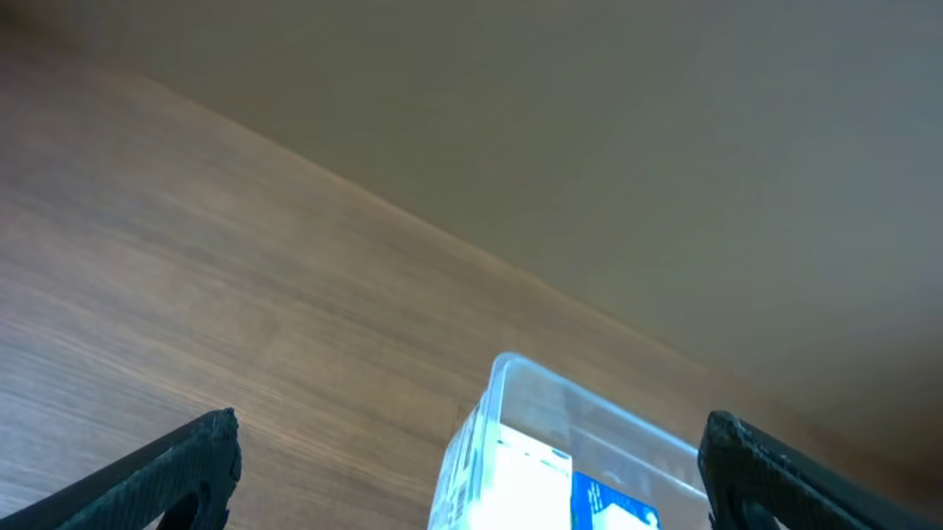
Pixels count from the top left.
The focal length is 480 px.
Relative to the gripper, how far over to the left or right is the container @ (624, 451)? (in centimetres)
11.7 centimetres to the right

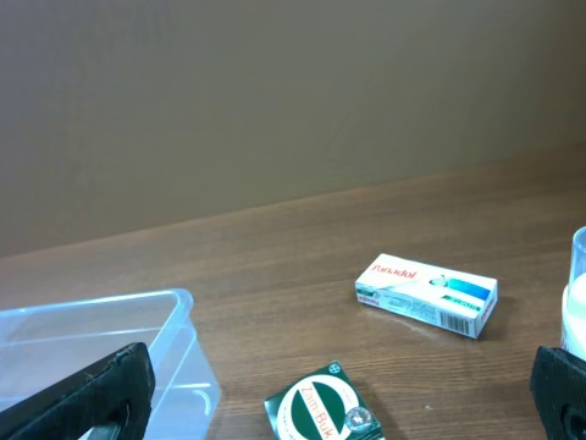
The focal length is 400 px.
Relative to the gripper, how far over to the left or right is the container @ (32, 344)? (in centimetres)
29.0 centimetres to the left

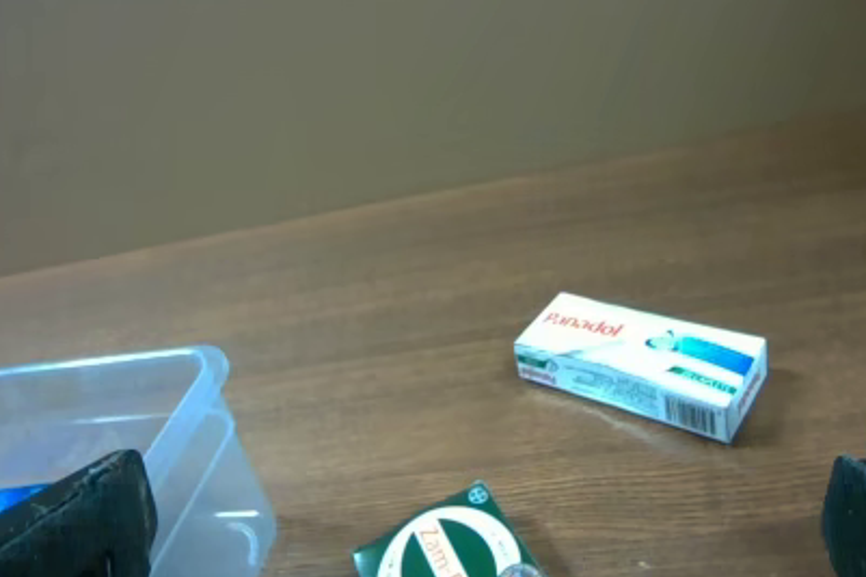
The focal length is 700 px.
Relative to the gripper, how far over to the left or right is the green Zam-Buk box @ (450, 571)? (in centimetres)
2.2 centimetres to the left

